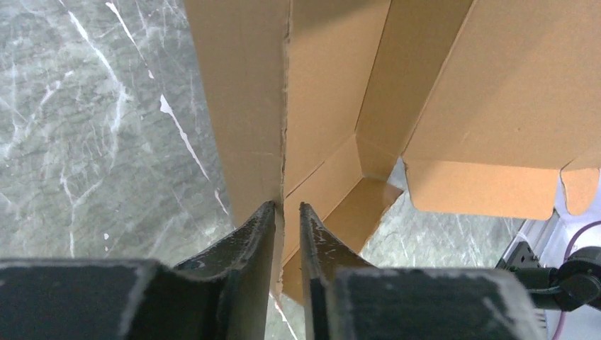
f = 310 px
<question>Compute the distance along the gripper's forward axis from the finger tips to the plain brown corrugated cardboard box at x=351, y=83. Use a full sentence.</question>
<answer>In the gripper's forward direction, the gap from the tips to the plain brown corrugated cardboard box at x=351, y=83 measures 15.0 cm.</answer>
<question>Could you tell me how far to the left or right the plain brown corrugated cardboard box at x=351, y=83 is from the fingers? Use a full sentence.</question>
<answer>The side offset from the fingertips to the plain brown corrugated cardboard box at x=351, y=83 works out to 5.0 cm to the right.</answer>
